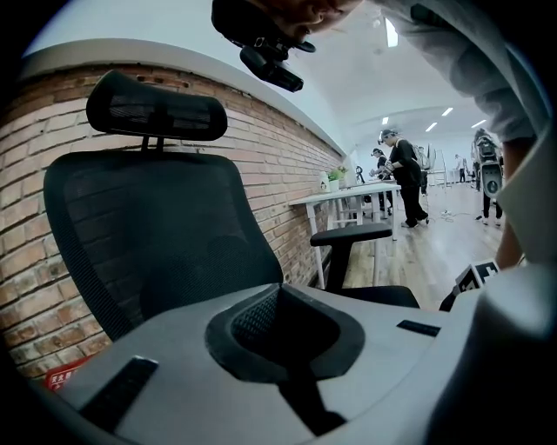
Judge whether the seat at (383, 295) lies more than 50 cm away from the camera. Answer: Nope.
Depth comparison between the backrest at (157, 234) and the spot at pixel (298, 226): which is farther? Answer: The spot at pixel (298, 226) is the more distant one.
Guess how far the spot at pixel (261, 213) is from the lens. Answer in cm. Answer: Looks like 68.9 cm.
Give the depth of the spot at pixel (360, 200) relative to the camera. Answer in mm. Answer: Roughly 714 mm from the viewpoint.
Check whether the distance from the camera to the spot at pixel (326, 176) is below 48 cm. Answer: Nope.
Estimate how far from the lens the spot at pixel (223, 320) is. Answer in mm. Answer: About 55 mm.
